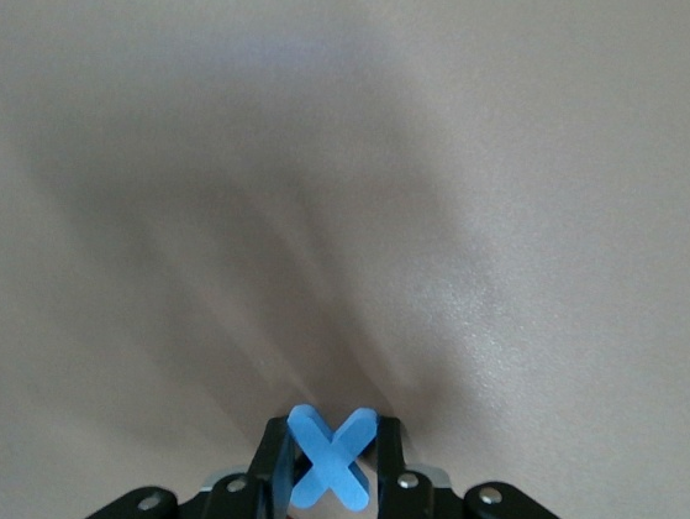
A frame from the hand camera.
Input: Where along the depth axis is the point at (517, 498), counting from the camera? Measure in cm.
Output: Approx. 10.5 centimetres.
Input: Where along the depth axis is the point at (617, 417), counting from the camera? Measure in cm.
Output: Approx. 15.0 centimetres.
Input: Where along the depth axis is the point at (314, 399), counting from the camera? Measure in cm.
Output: Approx. 15.2 centimetres.
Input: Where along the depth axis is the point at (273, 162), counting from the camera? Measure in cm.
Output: Approx. 14.6 centimetres.
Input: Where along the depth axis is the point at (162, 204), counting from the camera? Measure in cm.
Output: Approx. 14.8 centimetres.
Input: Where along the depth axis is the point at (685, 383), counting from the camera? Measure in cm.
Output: Approx. 14.9 centimetres.
